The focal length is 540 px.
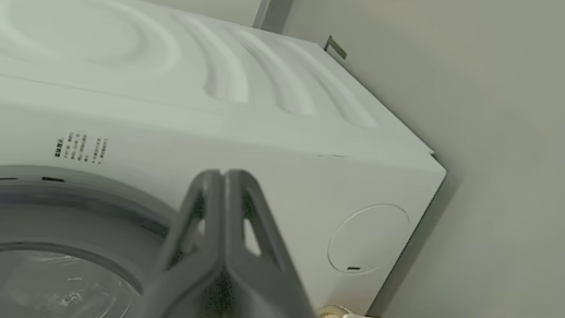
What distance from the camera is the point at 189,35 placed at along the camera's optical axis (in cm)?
87.9

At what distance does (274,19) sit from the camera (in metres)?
1.306

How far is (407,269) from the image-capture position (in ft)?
2.529

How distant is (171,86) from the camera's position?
0.636 meters

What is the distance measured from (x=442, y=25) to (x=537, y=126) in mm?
242

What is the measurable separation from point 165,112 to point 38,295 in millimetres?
284

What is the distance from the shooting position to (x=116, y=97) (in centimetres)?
55.1

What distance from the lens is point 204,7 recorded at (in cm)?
115.7

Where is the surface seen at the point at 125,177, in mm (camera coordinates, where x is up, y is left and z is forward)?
(-19, 164, 538)

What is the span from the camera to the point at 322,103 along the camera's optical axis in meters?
0.803

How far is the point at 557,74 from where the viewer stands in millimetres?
620

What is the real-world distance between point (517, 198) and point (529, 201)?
1.7cm

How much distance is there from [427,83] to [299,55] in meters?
0.279

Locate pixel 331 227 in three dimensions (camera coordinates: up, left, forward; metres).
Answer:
(-0.084, -0.055, 0.662)

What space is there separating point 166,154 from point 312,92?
1.150ft

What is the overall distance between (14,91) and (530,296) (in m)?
0.564

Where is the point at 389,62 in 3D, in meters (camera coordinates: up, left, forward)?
(0.155, -0.168, 0.907)

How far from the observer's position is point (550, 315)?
0.567m
